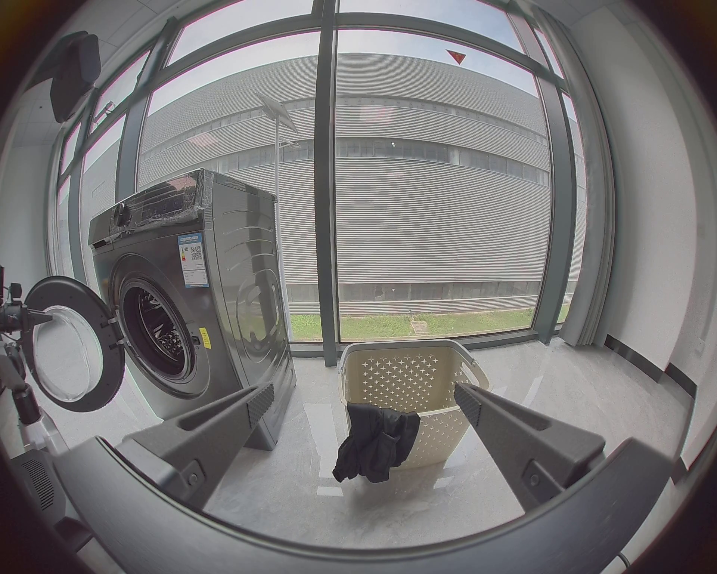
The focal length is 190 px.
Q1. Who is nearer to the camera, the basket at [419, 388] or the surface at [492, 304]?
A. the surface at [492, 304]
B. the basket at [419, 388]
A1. B

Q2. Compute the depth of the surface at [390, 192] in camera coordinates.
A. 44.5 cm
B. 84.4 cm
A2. B

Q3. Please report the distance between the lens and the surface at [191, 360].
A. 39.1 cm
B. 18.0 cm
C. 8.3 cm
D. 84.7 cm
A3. A

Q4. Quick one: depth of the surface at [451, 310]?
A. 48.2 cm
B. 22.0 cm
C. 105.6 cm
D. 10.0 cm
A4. C

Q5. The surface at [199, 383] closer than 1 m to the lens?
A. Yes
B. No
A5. A

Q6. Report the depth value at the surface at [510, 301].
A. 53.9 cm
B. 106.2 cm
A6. B

